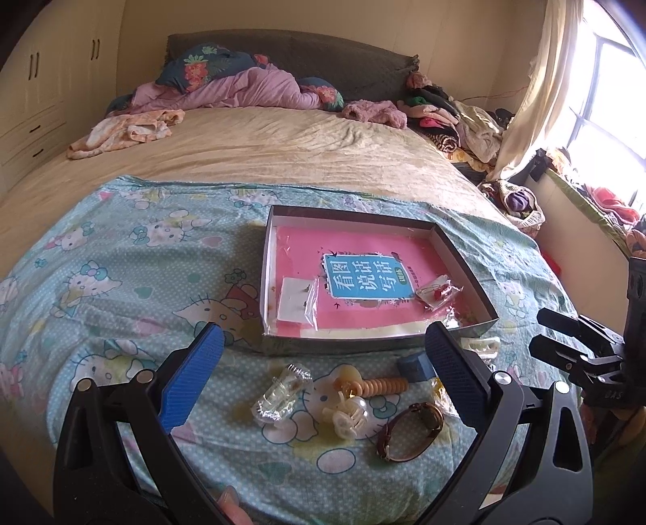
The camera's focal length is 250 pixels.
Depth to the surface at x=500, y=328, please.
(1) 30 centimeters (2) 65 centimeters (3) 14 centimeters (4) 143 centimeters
1
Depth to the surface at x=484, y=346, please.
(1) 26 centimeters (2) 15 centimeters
1
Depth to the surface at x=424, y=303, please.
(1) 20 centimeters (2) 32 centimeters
2
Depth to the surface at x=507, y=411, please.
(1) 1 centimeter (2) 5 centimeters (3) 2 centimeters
2
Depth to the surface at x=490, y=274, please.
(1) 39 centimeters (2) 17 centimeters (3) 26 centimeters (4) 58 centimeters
1
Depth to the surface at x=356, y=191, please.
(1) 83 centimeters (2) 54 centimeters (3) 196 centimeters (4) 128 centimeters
2
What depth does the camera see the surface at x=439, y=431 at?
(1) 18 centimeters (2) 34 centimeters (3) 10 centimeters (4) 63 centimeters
1
